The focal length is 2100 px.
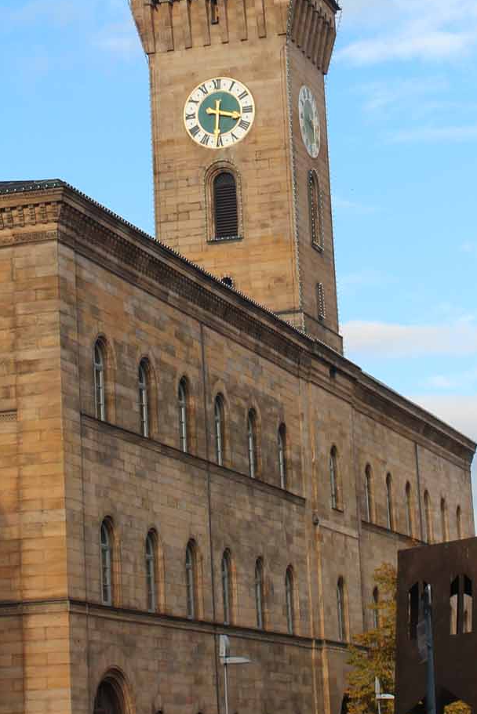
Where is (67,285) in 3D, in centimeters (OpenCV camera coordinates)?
(-418, -174, 5112)

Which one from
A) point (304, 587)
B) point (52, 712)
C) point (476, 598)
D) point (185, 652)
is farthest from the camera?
point (304, 587)

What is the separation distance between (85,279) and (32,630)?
8.98 metres

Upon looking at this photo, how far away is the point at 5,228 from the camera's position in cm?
5114

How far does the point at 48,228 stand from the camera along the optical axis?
166ft

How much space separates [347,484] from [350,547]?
7.44 ft

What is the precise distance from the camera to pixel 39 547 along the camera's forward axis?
49.5m

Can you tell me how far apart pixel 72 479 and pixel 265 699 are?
15.8 meters

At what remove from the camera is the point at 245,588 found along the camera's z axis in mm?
63029

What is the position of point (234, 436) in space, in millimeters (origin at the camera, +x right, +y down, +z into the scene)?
(-113, 2401, 63824)

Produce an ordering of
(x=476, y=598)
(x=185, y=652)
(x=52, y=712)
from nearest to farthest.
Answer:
1. (x=476, y=598)
2. (x=52, y=712)
3. (x=185, y=652)

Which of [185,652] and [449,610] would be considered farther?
[185,652]

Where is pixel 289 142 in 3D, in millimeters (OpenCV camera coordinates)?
(1875, -7916, 77140)

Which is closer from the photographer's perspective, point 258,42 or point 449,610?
point 449,610

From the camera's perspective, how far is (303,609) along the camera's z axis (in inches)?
2707

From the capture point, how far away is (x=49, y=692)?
159 ft

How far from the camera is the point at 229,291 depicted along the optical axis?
206ft

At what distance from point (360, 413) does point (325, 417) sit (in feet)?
18.0

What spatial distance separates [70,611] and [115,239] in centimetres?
1031

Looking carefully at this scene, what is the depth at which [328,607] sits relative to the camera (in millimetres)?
70743

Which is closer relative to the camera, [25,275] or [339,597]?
[25,275]

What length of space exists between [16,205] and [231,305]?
44.5ft

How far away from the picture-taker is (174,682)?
5586 centimetres
